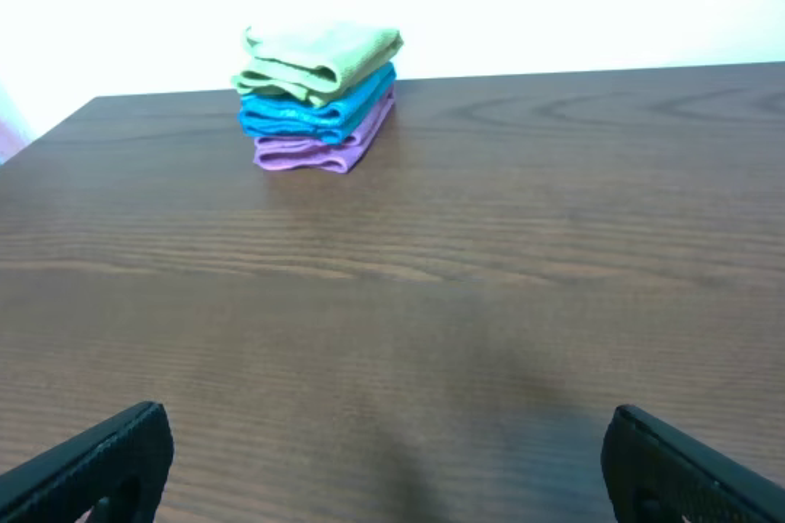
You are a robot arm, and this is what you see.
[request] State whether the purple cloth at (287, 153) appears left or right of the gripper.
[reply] left
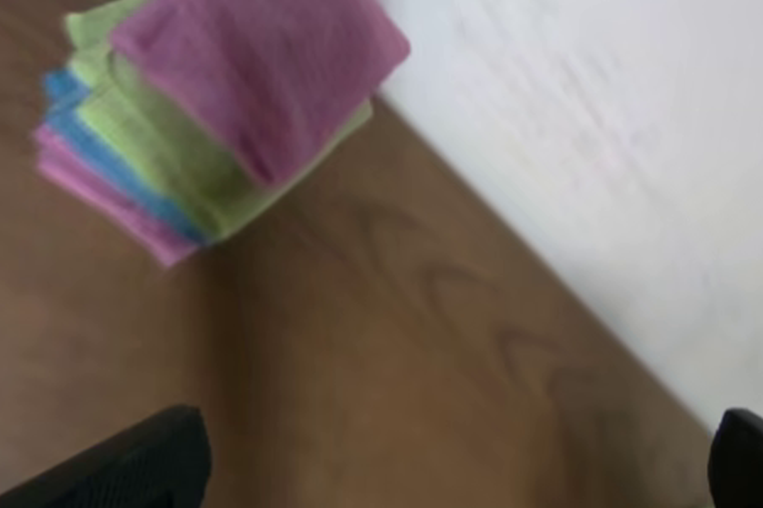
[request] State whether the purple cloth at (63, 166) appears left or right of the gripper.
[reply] left
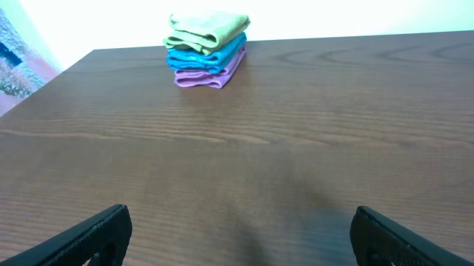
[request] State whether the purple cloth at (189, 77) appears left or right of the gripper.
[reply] left
